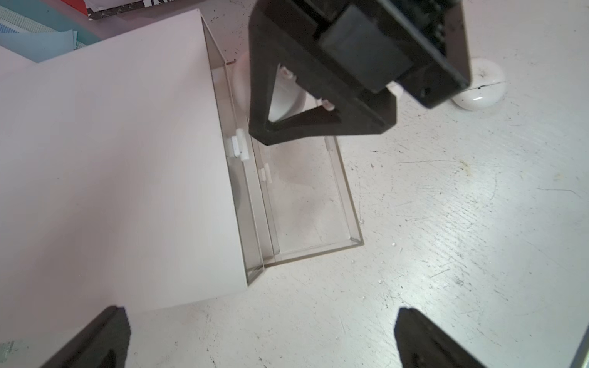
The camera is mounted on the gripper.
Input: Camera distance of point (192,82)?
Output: Around 14.5 cm.
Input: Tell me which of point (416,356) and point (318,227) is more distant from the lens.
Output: Point (318,227).
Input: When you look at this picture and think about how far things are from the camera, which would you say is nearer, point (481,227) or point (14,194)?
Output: Point (14,194).
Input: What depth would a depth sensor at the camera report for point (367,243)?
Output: Around 26.7 cm.
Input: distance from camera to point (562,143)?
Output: Around 27.3 cm.
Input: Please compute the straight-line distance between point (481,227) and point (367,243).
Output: Around 10.7 cm.
